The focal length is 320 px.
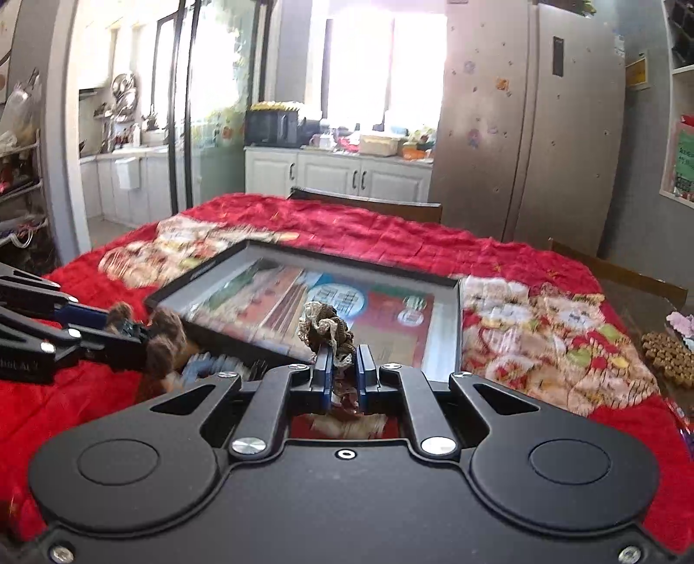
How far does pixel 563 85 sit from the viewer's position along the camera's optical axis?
1009mm

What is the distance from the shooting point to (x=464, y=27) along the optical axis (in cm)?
107.5

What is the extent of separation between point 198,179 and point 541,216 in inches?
82.82

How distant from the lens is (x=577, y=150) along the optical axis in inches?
43.37

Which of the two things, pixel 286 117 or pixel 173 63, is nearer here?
pixel 173 63

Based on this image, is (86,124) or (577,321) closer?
(577,321)

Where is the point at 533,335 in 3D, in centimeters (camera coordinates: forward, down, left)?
(34.9, 7.8, -23.5)

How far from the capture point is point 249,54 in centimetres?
203.0

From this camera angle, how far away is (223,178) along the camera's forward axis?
2.236 m

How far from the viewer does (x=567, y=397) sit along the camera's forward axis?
258mm

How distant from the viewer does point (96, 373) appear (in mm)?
240

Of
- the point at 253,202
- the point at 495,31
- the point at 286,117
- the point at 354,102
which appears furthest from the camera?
the point at 354,102

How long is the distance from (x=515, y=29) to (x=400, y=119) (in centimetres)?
116.9

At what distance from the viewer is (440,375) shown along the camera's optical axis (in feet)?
0.915

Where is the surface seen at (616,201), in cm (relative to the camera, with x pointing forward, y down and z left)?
(113.2, -34.7, -132.1)

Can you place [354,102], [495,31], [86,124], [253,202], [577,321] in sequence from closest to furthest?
1. [577,321]
2. [253,202]
3. [495,31]
4. [354,102]
5. [86,124]

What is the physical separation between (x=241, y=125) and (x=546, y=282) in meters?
2.373

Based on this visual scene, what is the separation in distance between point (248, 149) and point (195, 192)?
490 millimetres

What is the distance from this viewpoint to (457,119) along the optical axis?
4.194 feet

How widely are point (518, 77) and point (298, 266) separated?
1.347 meters

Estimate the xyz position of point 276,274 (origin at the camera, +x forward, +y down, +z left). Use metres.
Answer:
(0.445, 0.002, 0.095)

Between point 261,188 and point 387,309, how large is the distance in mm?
2064

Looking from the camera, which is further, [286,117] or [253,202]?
[286,117]
